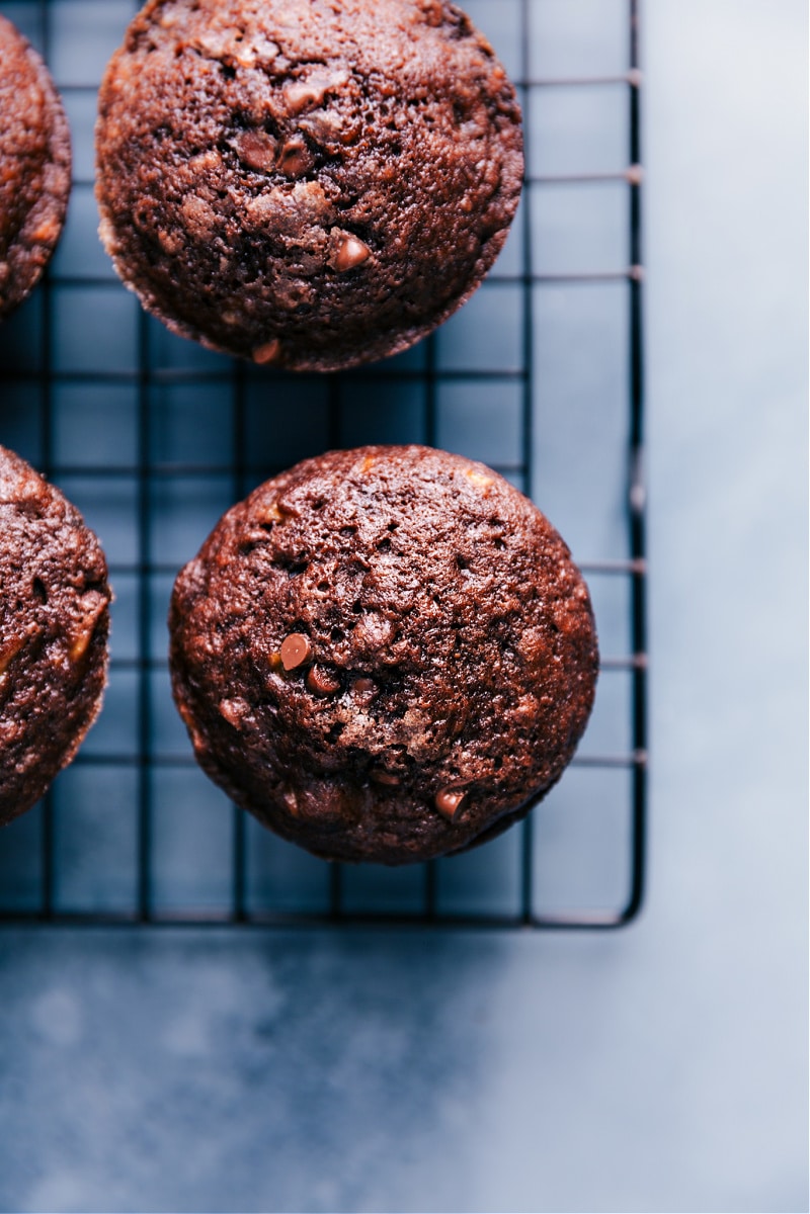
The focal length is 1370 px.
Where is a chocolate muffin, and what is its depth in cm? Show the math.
Pixel: (385, 655)
Opposite edges: (170, 629), (592, 673)
Apparent span = √((592 − 170)² + (673 − 629)²) = 424 px
Real span ≈ 7.5 cm
Depth = focal length × real span ÷ apparent span = 1370 × 7.5 ÷ 424 = 24.2 cm
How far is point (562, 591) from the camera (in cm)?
24.8
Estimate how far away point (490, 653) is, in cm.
24.1
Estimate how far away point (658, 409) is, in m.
0.287
